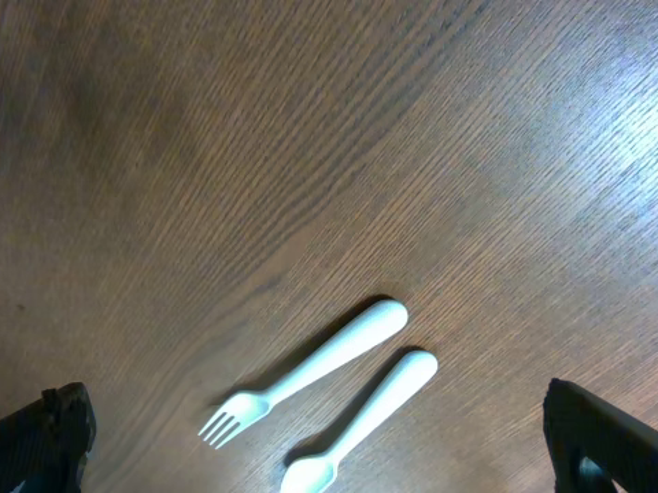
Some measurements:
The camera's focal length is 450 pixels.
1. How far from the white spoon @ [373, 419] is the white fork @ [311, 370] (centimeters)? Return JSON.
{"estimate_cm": 5.6}
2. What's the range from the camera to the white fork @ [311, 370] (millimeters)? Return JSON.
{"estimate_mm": 263}
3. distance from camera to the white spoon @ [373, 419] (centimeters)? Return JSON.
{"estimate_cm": 28.2}
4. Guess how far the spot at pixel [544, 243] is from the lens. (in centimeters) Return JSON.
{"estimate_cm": 23.2}
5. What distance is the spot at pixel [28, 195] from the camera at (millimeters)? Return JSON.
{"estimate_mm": 226}
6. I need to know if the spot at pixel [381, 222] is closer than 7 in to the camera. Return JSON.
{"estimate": false}
